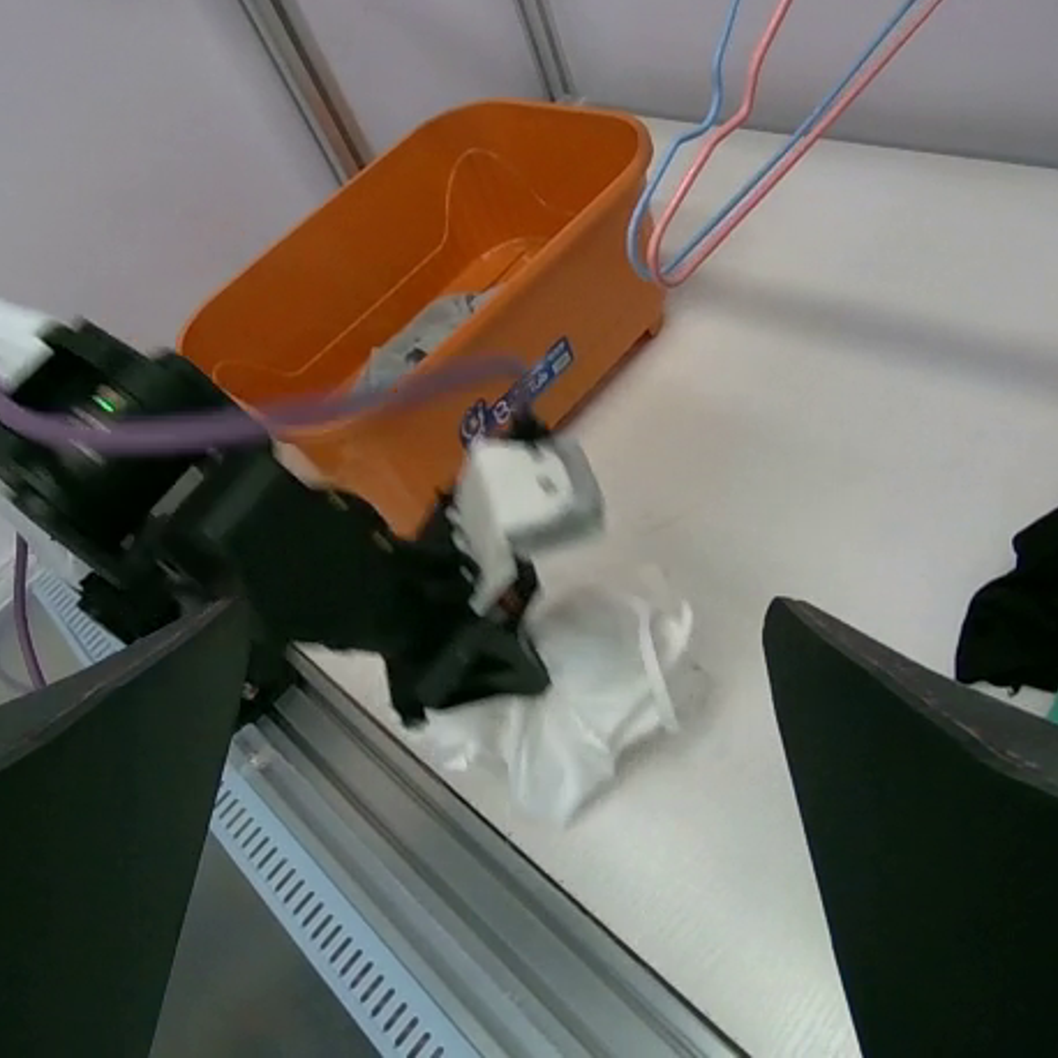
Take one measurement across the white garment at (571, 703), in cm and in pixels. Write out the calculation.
Real size ≈ 14.1 cm
Edge pixels: (503, 770), (679, 598)
Size in the image = √((679 − 503)² + (770 − 598)²) = 246 px
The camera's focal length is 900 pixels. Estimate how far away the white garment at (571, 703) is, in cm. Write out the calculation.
Distance from the camera = focal length × real size ÷ size in the image = 900 × 14.1 ÷ 246 = 51.6 cm
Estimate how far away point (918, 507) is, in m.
0.596
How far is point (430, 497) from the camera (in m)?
0.668
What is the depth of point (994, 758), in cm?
8.3
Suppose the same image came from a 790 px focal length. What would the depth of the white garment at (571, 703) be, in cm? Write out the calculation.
Distance from the camera = focal length × real size ÷ size in the image = 790 × 14.1 ÷ 246 = 45.3 cm
